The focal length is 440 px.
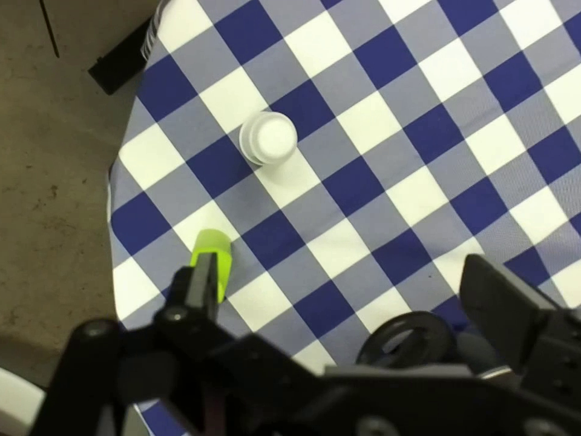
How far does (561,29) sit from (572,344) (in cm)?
41.7

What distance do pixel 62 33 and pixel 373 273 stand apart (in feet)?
3.23

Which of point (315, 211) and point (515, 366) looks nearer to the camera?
point (515, 366)

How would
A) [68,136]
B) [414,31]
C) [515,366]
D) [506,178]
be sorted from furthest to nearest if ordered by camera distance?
[68,136] > [506,178] > [414,31] > [515,366]

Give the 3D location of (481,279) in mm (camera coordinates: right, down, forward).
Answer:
(63, 21, 155)

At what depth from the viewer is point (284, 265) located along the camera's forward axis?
0.40 meters

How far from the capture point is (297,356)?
16.38 inches

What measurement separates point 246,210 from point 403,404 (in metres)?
0.31

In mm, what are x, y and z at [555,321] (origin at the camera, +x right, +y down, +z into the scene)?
(68, 27, 121)

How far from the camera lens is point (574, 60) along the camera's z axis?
43.1 cm

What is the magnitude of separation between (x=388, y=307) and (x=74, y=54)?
3.200ft

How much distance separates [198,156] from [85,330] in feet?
0.96

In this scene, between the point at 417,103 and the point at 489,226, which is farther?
the point at 489,226

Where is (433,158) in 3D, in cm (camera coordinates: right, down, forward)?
(12.9, -5.4, 41.6)

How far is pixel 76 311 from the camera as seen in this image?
1.12m

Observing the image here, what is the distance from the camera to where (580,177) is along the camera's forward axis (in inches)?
17.58

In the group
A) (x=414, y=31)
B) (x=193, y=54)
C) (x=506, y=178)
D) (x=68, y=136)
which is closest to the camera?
(x=193, y=54)

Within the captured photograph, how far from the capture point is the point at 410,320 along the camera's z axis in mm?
315

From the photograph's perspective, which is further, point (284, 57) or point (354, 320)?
point (354, 320)

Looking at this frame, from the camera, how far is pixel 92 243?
1097mm

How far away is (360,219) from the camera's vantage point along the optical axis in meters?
0.41

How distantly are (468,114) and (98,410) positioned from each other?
1.349ft

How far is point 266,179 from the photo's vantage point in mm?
391
